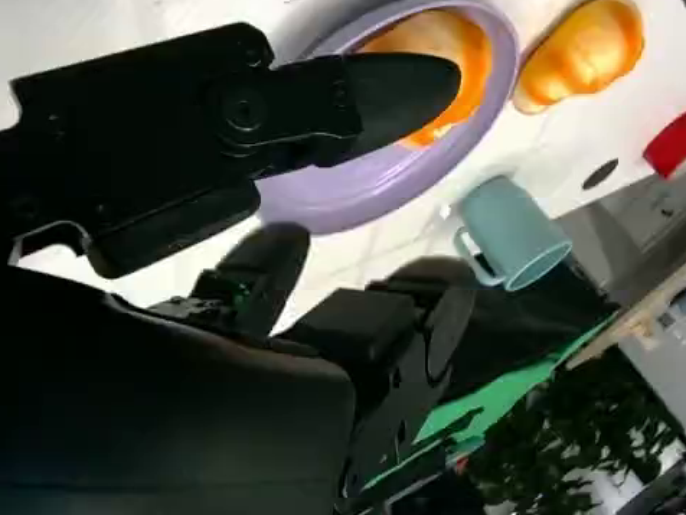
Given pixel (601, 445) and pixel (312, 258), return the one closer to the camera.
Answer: Pixel (312, 258)
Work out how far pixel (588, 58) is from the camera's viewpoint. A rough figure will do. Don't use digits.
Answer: Fifteen inches
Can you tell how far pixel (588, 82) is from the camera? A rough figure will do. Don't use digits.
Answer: Sixteen inches
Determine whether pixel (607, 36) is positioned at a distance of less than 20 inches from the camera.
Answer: Yes
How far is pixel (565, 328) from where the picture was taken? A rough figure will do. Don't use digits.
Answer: Forty-four inches
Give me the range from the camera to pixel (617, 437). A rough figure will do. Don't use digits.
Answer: One hundred fifty-four inches
